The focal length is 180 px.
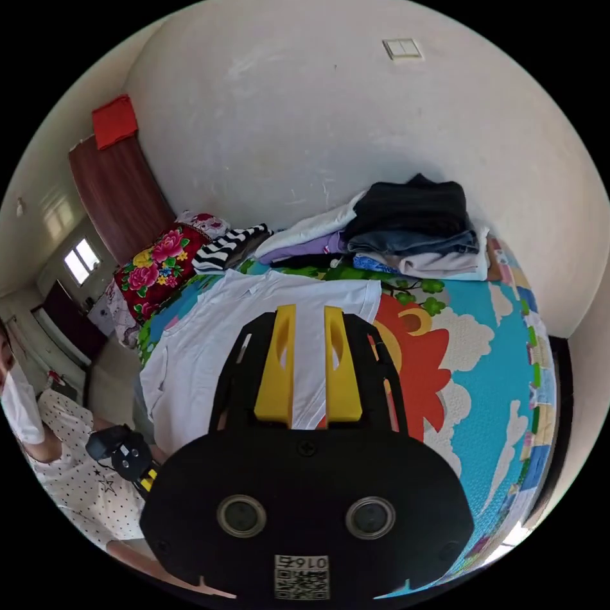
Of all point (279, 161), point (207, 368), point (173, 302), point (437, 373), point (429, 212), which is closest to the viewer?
point (437, 373)

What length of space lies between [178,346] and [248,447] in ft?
2.300

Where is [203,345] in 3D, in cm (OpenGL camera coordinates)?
(-32.0, -12.6, -50.7)

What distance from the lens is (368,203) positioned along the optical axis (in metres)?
0.466

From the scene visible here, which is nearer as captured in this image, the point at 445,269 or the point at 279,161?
the point at 445,269

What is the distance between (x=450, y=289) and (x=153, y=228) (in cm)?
220.2

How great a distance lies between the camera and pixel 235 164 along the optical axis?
818 mm

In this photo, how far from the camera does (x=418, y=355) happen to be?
0.921 feet

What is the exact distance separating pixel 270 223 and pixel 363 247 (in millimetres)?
797

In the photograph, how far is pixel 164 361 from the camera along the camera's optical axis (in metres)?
0.524

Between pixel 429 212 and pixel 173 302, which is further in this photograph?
pixel 173 302

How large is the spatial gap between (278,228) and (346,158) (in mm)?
589

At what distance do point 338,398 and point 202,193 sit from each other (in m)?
1.594

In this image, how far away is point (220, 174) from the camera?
0.920 metres

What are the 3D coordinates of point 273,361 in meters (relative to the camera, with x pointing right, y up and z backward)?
(-0.014, -0.025, -0.077)

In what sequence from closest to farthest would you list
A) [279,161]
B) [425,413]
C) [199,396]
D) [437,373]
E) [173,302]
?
[425,413], [437,373], [199,396], [279,161], [173,302]

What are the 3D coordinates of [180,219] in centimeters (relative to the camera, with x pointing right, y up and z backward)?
(-103.1, 70.5, -119.4)

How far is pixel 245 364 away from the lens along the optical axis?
0.076m

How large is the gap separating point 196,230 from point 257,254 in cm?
71.2

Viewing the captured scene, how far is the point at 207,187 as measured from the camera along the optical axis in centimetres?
104.5

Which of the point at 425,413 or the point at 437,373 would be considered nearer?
the point at 425,413

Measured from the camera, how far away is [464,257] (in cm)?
32.1

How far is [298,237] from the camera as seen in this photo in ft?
2.012
